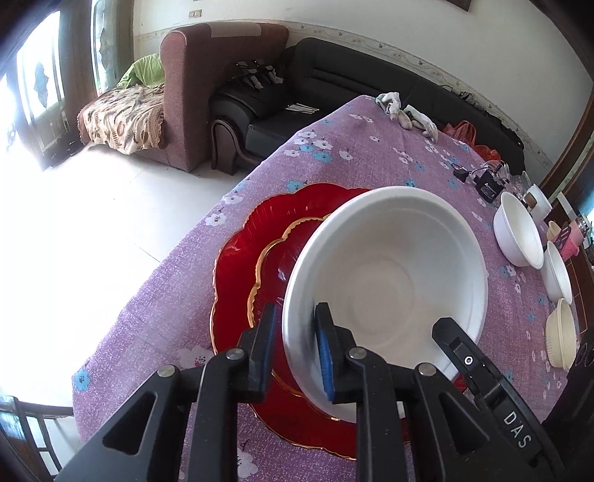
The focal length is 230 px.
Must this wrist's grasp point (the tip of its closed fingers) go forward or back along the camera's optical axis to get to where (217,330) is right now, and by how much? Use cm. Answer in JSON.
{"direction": "back", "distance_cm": 2.2}

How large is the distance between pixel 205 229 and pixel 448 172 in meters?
0.458

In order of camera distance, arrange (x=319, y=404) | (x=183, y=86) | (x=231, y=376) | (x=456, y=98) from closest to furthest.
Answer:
1. (x=231, y=376)
2. (x=319, y=404)
3. (x=183, y=86)
4. (x=456, y=98)

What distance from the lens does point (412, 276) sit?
5.62 inches

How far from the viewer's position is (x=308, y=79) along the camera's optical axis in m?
1.165

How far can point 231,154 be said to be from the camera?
1217mm

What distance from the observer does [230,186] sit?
127.8 cm

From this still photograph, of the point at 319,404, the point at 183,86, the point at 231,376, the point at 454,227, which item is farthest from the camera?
the point at 183,86

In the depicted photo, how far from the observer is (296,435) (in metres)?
0.083

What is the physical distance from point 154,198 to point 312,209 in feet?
4.279

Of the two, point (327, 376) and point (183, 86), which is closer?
point (327, 376)

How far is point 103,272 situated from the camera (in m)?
0.835

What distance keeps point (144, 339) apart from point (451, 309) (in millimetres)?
215

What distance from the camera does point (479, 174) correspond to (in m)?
0.378

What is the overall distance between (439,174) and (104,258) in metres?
1.385

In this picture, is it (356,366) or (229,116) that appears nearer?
(356,366)

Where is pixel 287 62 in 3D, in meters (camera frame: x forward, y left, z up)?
(1.138, 0.060, 1.247)

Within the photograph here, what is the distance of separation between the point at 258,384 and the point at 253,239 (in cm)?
10.2

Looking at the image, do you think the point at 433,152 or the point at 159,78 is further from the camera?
the point at 159,78

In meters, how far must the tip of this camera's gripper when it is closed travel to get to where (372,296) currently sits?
0.051

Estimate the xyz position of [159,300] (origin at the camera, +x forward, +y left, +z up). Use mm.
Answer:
(146, 103, -38)

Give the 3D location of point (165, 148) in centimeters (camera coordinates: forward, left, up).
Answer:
(111.9, 79.7, 61.5)

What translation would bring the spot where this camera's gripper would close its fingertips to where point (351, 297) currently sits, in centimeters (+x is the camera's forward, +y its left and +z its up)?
(0.7, -3.4, 0.5)

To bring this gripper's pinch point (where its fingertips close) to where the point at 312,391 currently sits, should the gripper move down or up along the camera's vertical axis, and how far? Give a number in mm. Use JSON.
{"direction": "down", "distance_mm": 33}

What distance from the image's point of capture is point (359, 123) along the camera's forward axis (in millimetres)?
383

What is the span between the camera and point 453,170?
15.40 inches

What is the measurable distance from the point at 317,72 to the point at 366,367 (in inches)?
62.95
